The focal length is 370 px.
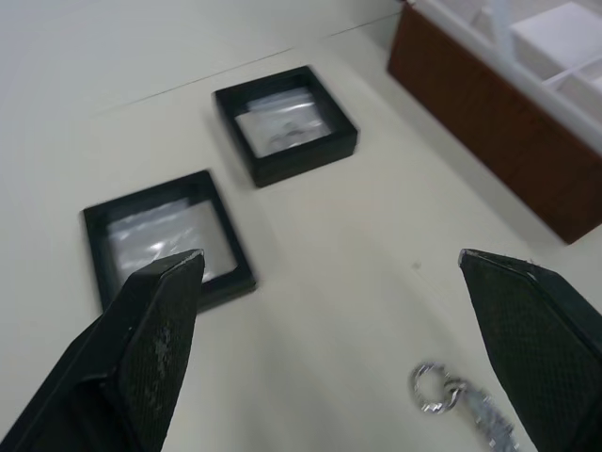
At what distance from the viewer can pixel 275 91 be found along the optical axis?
24.7 cm

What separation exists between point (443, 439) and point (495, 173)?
0.154 metres

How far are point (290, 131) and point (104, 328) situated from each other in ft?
0.647

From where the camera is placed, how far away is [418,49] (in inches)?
9.49

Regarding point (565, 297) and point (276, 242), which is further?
point (276, 242)

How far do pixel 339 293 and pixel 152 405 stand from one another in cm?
13.3

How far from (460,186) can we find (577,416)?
181mm

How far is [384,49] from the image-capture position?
0.291 meters

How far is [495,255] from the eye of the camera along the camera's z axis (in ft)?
0.300

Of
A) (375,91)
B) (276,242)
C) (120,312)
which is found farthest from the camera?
(375,91)

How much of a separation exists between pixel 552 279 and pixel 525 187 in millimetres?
165

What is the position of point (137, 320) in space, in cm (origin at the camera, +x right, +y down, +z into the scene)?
(-2.8, 1.6, 6.3)

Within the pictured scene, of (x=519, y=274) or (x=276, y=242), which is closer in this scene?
(x=519, y=274)

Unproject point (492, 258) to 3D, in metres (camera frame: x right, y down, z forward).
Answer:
(0.046, 0.008, 0.088)

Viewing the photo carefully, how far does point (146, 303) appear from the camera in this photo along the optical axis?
0.220ft

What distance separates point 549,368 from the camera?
0.067m

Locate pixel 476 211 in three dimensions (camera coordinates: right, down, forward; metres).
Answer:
(0.104, -0.008, 0.217)

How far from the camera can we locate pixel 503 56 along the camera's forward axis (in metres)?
0.199

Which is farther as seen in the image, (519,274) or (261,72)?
(261,72)

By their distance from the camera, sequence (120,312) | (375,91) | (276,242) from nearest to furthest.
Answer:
(120,312) → (276,242) → (375,91)

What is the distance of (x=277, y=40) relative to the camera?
0.296 metres

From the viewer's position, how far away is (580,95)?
237 millimetres
